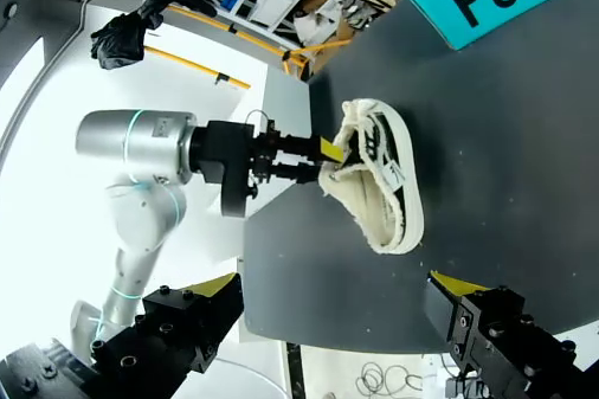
depth from camera for the shoe at (377,128)
In cm, please. Answer in a sentence.
Answer: It's roughly 34.9 centimetres from the lens.
How broad is the shoe at (377,128) in cm? Answer in a sentence.
Answer: It measures about 13.1 centimetres.
